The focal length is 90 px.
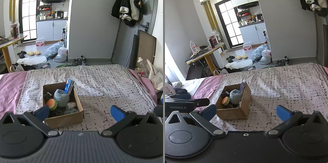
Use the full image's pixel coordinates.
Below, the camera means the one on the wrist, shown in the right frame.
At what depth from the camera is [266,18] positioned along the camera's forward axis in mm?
1268

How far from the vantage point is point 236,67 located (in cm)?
203.2

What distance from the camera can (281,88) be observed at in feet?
1.899

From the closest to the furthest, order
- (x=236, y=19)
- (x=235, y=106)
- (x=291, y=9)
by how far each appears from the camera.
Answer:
(x=235, y=106)
(x=291, y=9)
(x=236, y=19)

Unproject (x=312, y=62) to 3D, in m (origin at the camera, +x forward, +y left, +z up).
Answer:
(1.422, -1.261, 0.364)

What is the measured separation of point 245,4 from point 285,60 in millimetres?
2180

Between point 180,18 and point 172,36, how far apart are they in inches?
18.97

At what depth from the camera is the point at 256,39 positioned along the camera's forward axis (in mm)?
2687

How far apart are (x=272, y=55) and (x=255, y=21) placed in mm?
1607

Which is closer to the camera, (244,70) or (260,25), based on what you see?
(244,70)

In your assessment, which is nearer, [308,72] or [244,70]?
[308,72]

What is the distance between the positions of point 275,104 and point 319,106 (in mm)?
251

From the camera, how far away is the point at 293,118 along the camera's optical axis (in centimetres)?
7.2

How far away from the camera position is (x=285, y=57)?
1.614m

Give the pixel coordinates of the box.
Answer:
[233,113]

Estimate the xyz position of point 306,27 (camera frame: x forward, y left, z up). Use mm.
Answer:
(1162, -1036, 936)

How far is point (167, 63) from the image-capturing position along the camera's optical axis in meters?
1.535

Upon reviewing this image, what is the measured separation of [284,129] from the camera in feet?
0.187
